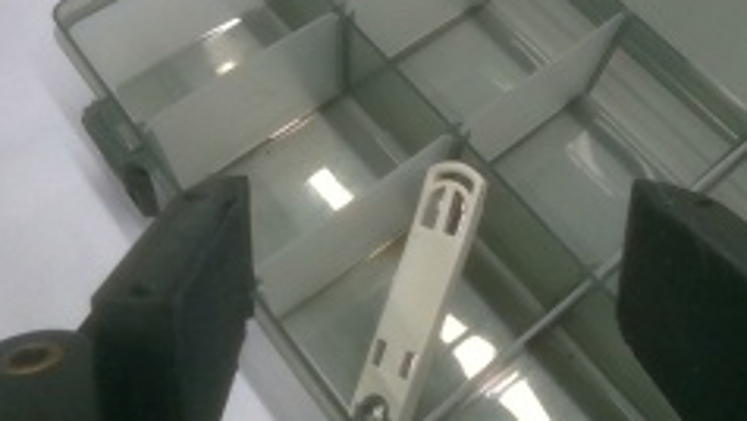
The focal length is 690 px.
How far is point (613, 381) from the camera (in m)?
0.18
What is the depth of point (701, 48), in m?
0.24
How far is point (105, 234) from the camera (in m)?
0.20
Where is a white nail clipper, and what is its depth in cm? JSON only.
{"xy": [447, 212], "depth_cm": 17.0}
